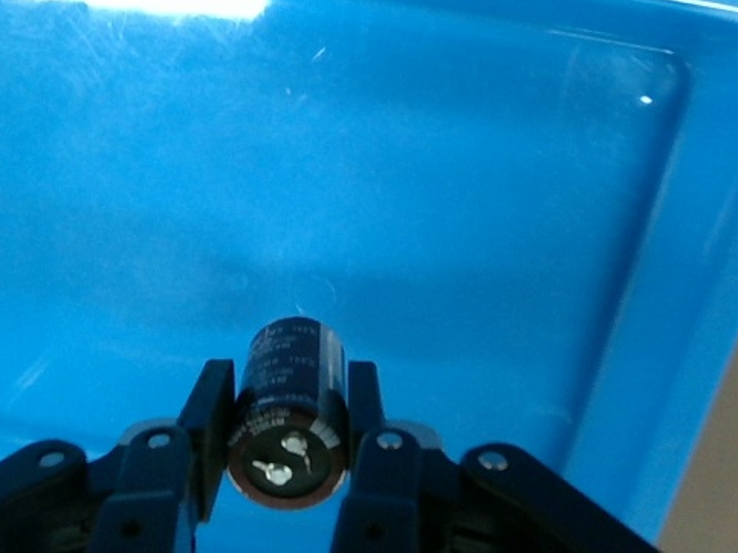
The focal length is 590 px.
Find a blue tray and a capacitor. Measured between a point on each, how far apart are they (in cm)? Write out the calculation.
Blue tray: pixel (735, 248), depth ≈ 18.3 cm
Capacitor: pixel (288, 408), depth ≈ 13.3 cm
Difference in the image plane ≈ 14.0 cm
Depth difference = 18.3 − 13.3 = 5.0 cm
Straight-line distance = √(difference in the image plane² + depth difference²) = √(14.0² + 5.0²) = 14.9 cm
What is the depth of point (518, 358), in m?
0.228
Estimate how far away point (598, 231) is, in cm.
21.2
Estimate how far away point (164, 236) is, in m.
0.220
